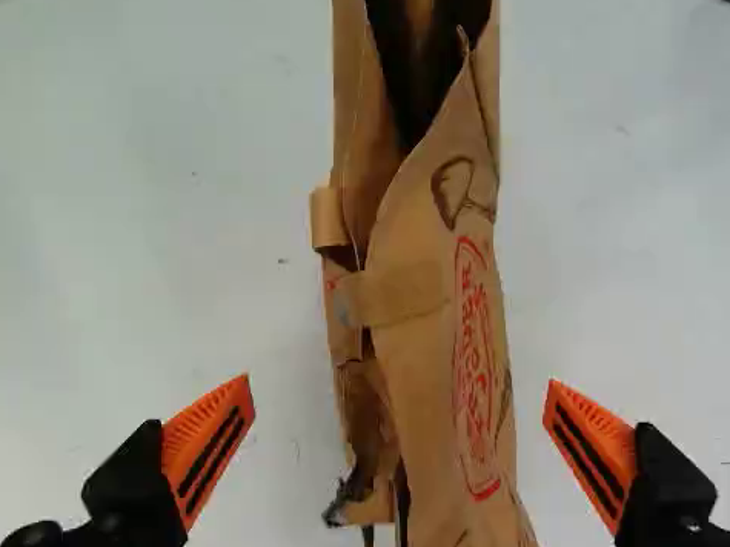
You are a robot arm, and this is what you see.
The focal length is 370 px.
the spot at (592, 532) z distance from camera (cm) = 39
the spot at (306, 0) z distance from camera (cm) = 48
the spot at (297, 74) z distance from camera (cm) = 47
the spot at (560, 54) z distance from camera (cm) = 46
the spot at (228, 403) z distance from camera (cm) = 16
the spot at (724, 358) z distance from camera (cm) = 41
